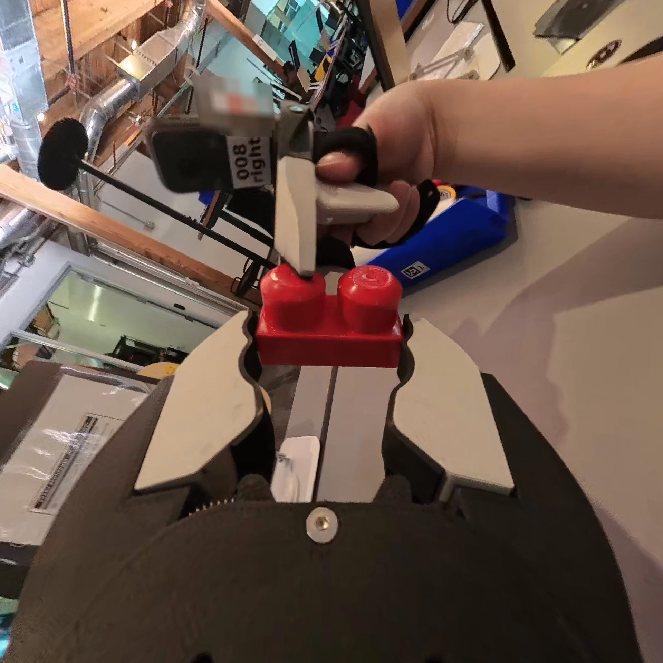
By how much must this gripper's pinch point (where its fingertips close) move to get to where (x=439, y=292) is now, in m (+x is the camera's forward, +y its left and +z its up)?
(0.303, -0.174, 0.053)

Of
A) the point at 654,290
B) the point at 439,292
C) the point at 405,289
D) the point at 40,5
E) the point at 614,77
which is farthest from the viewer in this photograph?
the point at 40,5

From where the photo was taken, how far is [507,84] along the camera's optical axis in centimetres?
20.7

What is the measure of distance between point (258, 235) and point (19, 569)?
2.546m

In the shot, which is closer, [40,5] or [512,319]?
[512,319]

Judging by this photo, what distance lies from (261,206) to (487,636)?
10.752 ft

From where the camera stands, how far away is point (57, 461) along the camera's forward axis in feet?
1.260

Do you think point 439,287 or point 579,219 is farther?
point 439,287

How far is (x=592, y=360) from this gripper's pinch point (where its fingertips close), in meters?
0.266

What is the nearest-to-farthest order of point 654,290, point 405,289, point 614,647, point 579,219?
point 614,647 < point 654,290 < point 579,219 < point 405,289

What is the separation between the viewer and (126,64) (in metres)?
3.552

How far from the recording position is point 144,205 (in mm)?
4864

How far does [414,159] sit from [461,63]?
0.877m

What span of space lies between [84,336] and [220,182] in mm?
6203

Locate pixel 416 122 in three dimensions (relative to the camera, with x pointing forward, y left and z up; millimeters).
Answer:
(194, -60, 146)

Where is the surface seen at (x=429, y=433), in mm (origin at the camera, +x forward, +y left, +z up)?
(71, -25, -26)

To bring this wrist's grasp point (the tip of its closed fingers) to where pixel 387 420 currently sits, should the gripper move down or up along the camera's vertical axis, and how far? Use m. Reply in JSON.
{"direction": "down", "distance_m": 0.033}

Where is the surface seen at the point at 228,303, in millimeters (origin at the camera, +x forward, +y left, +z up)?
(4909, 1825, 503)

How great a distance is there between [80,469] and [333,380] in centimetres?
42.4

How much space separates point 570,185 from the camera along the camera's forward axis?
0.216 meters

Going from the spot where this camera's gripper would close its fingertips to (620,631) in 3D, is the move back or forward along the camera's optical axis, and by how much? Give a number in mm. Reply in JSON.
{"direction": "back", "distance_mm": 102}

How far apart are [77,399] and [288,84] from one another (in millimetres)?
5235

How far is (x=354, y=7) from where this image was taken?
4771 millimetres

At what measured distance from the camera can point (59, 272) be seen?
329.9 centimetres

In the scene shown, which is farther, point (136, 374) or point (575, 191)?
point (136, 374)

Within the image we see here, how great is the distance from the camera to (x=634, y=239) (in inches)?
10.44

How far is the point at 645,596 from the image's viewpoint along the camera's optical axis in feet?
0.596
